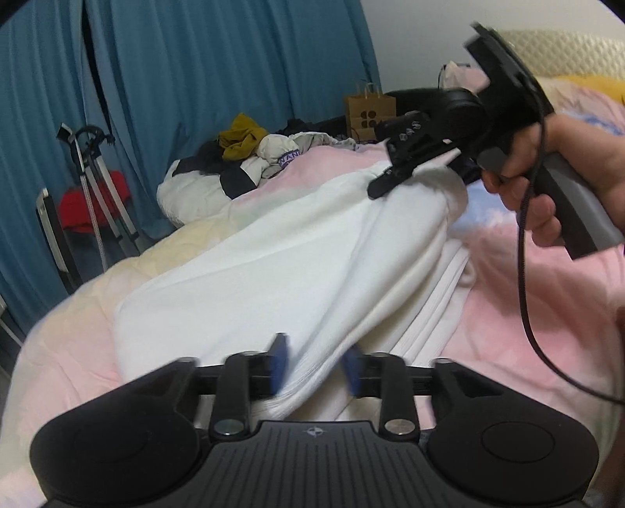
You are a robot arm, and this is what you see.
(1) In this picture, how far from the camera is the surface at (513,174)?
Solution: The distance between the lens and the surface at (513,174) is 17.9 cm.
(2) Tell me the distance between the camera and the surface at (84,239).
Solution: Measured from the camera, the surface at (84,239) is 121.6 cm away.
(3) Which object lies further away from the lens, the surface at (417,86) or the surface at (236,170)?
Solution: When the surface at (417,86) and the surface at (236,170) are compared by camera distance, the farther is the surface at (417,86).
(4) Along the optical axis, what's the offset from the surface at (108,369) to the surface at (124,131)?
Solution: Subtracting the depth of the surface at (108,369) from that of the surface at (124,131) gives 89.5 cm.
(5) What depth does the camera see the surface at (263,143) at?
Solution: Judging by eye, the surface at (263,143) is 114.1 cm from the camera.
